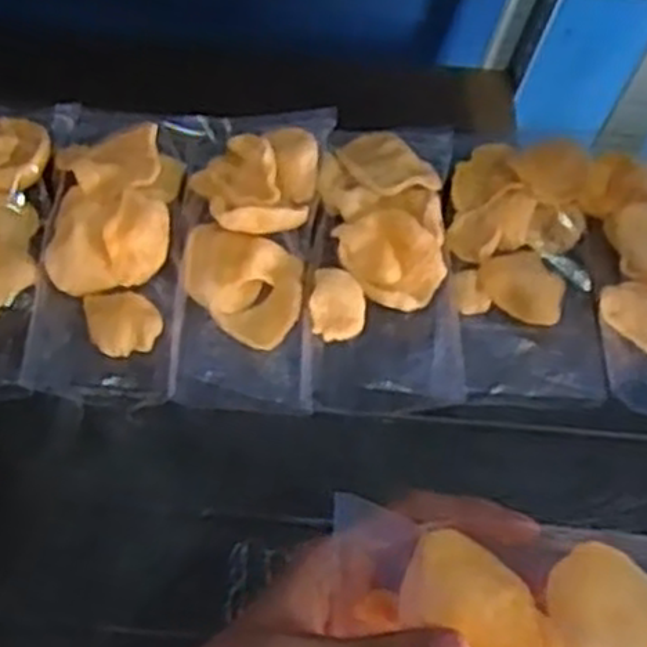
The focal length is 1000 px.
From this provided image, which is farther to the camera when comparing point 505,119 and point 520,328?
point 505,119

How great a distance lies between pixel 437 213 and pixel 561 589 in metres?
0.298

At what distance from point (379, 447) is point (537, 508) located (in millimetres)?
90

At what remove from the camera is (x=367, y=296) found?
0.581 meters

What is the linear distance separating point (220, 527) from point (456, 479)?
0.438 feet

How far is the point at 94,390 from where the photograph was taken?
0.545 metres

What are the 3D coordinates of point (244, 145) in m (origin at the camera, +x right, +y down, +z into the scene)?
(-0.048, -0.105, 0.600)

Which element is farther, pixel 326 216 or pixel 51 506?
pixel 326 216

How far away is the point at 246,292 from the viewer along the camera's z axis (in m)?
0.577

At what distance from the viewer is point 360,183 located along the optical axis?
610 millimetres

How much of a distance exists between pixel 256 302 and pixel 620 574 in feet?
0.967

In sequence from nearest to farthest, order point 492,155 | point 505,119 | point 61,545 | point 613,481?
point 61,545 < point 613,481 < point 492,155 < point 505,119

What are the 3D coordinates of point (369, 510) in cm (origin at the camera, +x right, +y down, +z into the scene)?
(1.7, 7.3, 38.6)

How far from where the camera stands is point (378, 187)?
2.002ft

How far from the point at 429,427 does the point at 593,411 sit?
3.45 inches

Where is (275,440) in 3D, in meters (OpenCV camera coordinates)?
(-0.026, 0.064, 0.543)

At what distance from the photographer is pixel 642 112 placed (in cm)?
67.0

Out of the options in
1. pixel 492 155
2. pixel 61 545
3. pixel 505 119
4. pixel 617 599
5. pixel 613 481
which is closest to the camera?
pixel 617 599

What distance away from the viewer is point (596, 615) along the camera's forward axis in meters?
0.335

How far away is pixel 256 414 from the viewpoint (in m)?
0.542

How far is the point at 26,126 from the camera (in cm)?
58.6

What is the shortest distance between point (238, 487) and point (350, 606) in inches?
6.16
